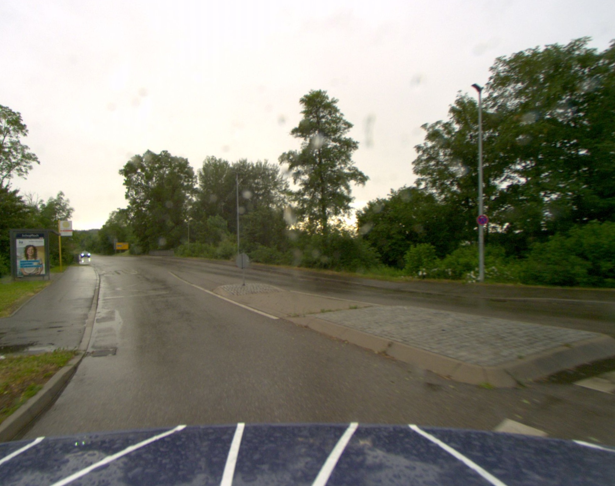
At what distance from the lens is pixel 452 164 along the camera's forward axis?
22.9 metres

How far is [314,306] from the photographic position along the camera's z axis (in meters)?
9.59

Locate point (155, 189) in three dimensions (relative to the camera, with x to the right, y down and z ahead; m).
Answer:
(-26.38, -9.21, 53.94)

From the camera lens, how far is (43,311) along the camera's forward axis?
8.22m

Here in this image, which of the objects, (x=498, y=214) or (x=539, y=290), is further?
(x=498, y=214)

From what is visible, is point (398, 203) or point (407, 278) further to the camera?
point (398, 203)

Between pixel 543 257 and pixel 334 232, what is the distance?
911 centimetres

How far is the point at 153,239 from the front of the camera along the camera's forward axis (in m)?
62.7

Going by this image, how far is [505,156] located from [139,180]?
53777mm

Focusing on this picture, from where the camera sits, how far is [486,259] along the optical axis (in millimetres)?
16754

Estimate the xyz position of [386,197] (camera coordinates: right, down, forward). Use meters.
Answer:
(5.37, -3.25, 26.30)

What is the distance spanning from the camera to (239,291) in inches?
466

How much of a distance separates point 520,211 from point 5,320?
821 inches

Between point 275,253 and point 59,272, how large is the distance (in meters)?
15.4

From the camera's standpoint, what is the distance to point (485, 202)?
60.3ft

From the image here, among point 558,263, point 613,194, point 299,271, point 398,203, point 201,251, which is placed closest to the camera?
point 558,263

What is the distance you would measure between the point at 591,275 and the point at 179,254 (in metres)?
43.2

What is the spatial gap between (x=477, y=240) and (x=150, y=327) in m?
19.6

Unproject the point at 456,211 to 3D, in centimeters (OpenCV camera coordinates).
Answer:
(816, -178, 2151)

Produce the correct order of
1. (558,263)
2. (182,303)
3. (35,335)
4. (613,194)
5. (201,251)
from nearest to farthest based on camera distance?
(35,335)
(182,303)
(558,263)
(613,194)
(201,251)

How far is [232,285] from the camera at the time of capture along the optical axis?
14863 mm

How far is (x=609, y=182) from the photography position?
53.4 ft

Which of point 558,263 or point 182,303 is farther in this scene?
point 558,263
